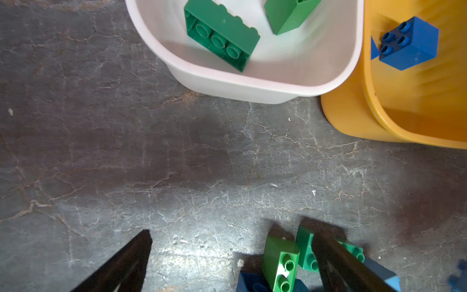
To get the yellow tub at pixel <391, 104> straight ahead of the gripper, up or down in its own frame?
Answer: up
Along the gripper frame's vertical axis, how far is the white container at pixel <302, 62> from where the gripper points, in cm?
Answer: 8 up
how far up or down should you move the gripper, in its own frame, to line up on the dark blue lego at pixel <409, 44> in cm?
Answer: 10 up
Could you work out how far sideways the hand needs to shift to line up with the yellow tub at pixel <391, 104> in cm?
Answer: 20 right
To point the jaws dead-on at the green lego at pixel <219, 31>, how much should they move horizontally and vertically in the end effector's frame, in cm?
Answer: 1 left / 11 up
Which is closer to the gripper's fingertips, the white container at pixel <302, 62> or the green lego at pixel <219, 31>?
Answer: green lego
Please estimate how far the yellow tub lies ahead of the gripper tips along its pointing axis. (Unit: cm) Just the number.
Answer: 14
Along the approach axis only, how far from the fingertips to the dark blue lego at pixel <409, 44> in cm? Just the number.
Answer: 14
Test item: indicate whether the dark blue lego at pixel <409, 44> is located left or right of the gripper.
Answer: right
